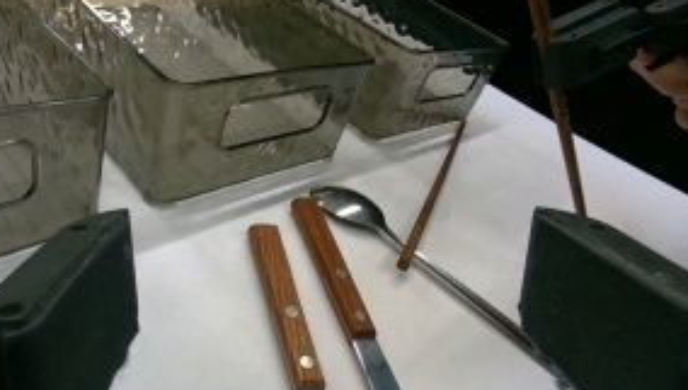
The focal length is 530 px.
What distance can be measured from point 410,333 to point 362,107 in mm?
197

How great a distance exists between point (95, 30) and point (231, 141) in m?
0.113

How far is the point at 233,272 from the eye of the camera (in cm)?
26.1

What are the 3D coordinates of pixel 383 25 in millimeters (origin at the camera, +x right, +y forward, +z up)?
(40, 555, 176)

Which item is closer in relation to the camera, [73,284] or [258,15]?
[73,284]

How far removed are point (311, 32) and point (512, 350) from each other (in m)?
0.240

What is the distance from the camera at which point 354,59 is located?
0.349m

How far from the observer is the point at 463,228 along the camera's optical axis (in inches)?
14.39

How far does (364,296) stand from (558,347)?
19.0 centimetres

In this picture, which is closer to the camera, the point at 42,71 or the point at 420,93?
the point at 42,71

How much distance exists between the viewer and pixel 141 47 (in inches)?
16.22

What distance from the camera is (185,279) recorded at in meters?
0.246

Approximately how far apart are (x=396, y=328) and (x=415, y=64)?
0.200m

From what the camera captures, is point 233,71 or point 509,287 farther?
point 233,71

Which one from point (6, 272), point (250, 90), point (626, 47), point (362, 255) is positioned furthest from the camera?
point (362, 255)

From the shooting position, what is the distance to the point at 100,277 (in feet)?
0.261

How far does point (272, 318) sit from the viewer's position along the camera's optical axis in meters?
0.246

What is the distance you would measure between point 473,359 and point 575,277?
0.642ft

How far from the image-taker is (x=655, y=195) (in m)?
0.516

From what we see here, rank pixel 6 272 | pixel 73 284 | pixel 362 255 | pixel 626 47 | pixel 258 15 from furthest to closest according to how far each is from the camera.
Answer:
pixel 258 15 → pixel 362 255 → pixel 626 47 → pixel 6 272 → pixel 73 284

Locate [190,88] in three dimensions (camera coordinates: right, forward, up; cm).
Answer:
(-7.2, 23.9, 5.0)

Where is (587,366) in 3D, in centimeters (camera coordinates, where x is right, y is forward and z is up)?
(3.9, 8.8, -2.8)

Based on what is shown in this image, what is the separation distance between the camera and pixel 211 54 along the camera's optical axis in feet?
1.461
